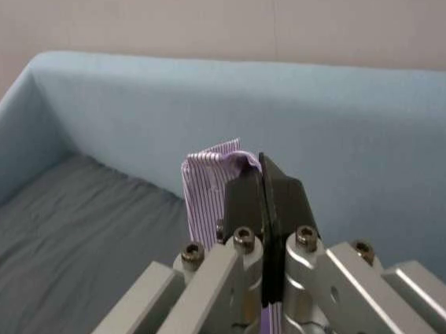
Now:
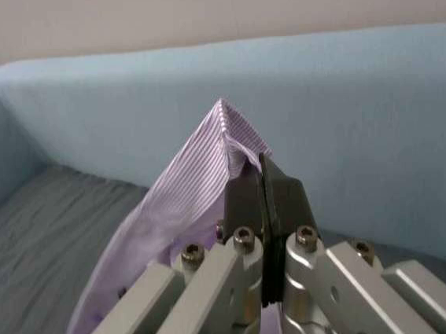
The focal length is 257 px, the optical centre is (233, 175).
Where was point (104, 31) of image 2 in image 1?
[143, 35]
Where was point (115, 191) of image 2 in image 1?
[136, 189]
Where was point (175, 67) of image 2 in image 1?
[212, 80]
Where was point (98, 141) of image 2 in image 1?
[125, 139]
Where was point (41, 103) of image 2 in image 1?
[74, 94]
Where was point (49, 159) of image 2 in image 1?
[74, 148]
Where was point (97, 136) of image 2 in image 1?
[125, 133]
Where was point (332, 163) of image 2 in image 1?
[362, 199]
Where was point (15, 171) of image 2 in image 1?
[42, 155]
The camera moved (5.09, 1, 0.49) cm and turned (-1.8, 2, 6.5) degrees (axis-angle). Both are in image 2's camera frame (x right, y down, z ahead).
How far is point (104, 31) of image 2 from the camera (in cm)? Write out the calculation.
Match in image 1: (143, 35)
Lens distortion: small, but non-square pixels can throw off triangulation
Depth by eye ≈ 87.4 cm
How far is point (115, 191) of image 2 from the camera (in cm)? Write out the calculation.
Match in image 1: (136, 189)
Lens distortion: small
Without the rotation = (136, 189) rotated by (1.8, -2, -6.5) degrees = (128, 193)
Parallax in x = 128 - 115 = 13 px
Pixels from centre = 128 - 233 = -105 px
Depth = (focal length * move right - pixels from centre * move ahead) / parallax = (257 * 5.09 - (-105) * 0.49) / 13 = (1308.13 - (-51.45)) / 13 = 1359.58 / 13 = 104.6 cm
